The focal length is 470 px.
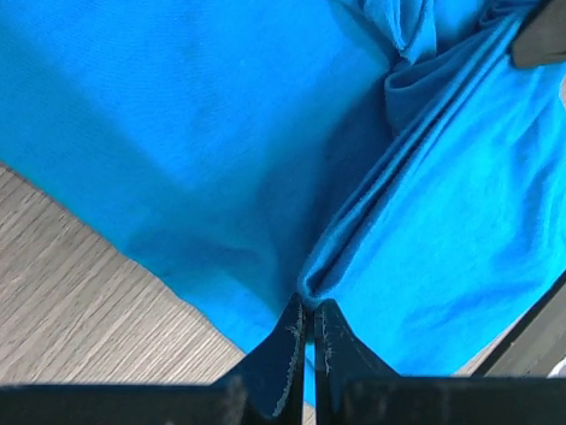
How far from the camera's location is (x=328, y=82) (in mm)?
168

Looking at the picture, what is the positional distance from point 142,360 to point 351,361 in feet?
0.387

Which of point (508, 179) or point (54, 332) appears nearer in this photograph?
point (54, 332)

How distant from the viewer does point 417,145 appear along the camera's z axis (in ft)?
0.567

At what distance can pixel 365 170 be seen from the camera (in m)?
0.184

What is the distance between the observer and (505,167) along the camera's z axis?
8.63 inches

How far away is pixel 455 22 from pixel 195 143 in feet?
0.354

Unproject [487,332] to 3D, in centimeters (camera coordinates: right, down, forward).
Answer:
(11.9, 7.0, 26.3)

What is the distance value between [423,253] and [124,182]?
138mm

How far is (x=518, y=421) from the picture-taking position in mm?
30

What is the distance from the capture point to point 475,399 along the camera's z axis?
3.2cm

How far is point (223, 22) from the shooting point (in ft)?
0.472

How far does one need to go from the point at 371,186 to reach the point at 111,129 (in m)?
0.085

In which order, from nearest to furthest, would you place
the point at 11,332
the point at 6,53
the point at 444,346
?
the point at 6,53 < the point at 11,332 < the point at 444,346

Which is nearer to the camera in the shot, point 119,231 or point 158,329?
point 119,231

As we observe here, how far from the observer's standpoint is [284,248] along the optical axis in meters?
0.179

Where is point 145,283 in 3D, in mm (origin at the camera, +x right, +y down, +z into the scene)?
(-48, 25, 170)

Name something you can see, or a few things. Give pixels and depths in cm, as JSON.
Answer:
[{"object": "teal-blue t-shirt", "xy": [216, 111], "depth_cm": 15.3}]
